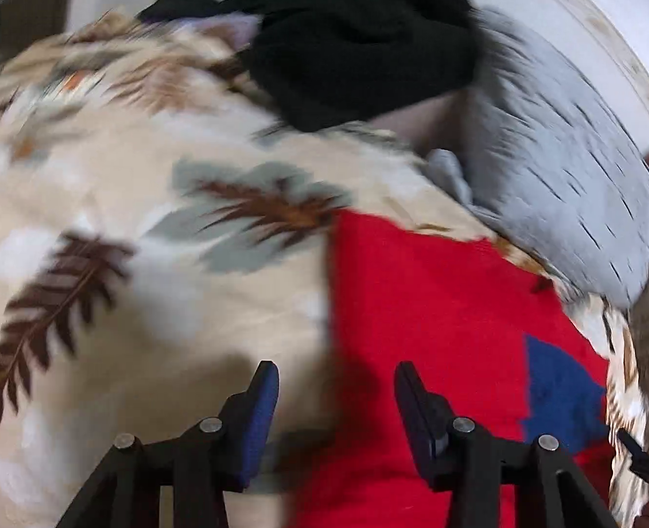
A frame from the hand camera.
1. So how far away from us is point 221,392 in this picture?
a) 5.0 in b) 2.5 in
a
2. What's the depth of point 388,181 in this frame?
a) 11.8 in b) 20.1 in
a
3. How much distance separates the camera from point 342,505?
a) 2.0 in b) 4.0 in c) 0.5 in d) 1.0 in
b
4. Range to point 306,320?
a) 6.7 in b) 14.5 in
a
